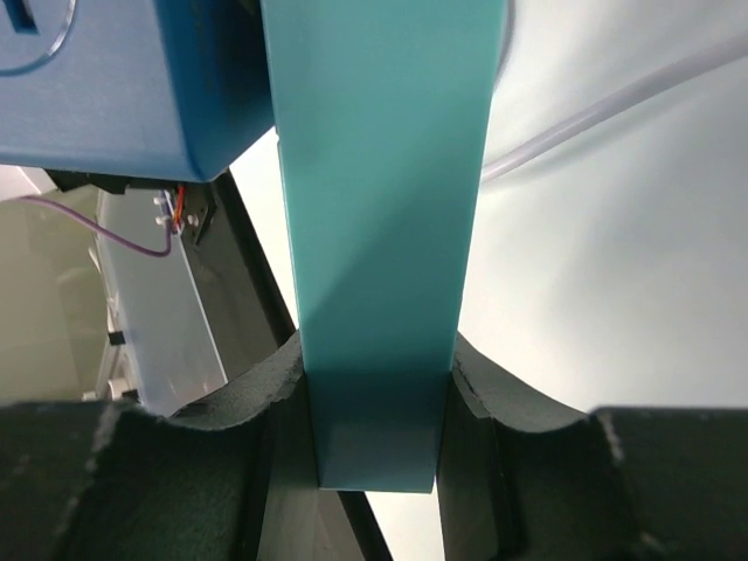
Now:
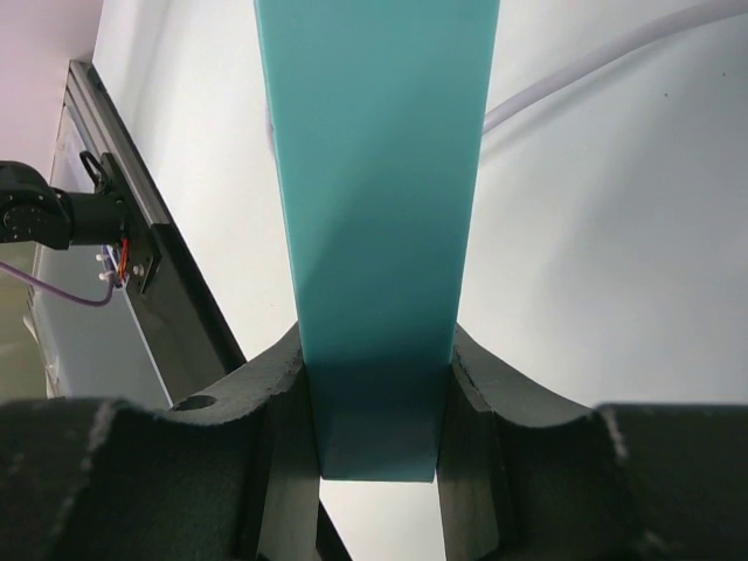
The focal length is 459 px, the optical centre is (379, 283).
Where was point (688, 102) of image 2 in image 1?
out of view
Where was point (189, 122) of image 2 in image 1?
hidden
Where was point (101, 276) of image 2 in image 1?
[158, 220]
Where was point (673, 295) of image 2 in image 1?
out of view
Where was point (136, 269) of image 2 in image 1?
[190, 218]
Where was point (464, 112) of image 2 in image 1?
moved
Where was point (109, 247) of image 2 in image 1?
[166, 192]
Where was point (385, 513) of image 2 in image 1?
[429, 517]
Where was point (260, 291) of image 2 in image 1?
hidden
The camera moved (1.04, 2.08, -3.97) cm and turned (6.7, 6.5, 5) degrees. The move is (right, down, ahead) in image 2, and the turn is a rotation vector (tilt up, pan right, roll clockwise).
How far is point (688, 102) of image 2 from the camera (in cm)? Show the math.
In image 1: out of view, so can't triangulate
Depth by eye ≈ 17.7 cm
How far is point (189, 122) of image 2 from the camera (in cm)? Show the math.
In image 1: hidden, so can't triangulate
Depth by eye ≈ 46.0 cm
